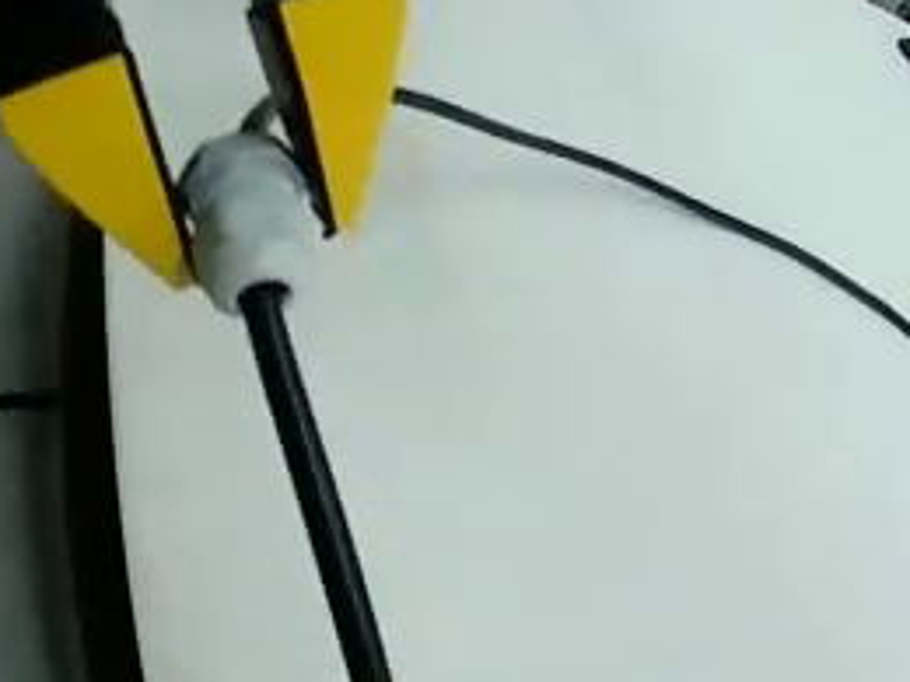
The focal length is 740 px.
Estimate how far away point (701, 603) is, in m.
0.24
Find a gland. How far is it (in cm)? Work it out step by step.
Location: (239, 211)
Edges: (191, 236), (307, 178)
Size in the image = sqrt((307 - 191)^2 + (236 - 178)^2) = 130 px
Actual size ≈ 2.1 cm
Distance = focal length * actual size / size in the image = 740 * 2.1 / 130 = 12.0 cm
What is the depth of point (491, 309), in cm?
26.3
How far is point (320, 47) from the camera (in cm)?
10.1
